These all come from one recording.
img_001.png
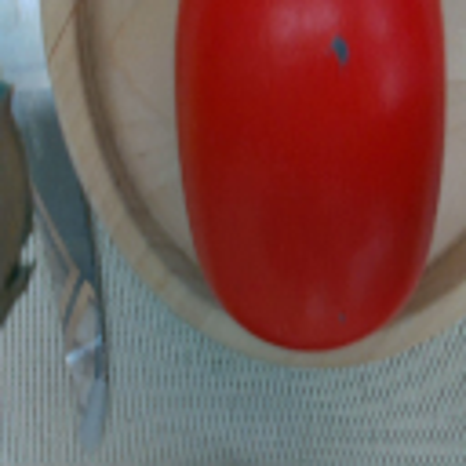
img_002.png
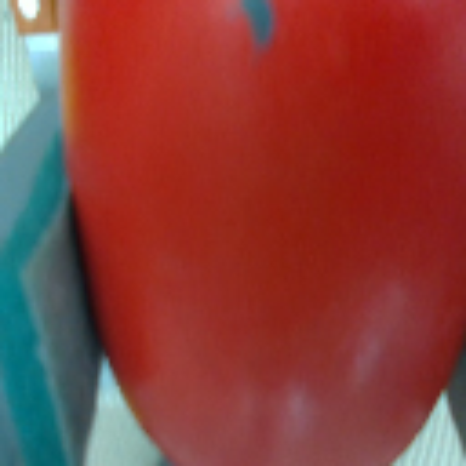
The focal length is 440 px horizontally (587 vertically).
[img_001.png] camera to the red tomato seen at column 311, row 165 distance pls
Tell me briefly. Looks like 7.8 centimeters.
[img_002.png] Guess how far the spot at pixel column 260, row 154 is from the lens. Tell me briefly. 4.4 centimeters.
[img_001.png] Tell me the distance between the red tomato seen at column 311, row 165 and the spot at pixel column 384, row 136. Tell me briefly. Just about 1.2 centimeters.
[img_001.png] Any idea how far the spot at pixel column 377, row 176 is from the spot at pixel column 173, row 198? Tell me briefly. 7.8 centimeters or so.
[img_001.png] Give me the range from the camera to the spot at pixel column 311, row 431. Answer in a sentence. That's 18.5 centimeters.
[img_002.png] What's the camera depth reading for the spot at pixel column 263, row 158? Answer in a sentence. It's 4.4 centimeters away.
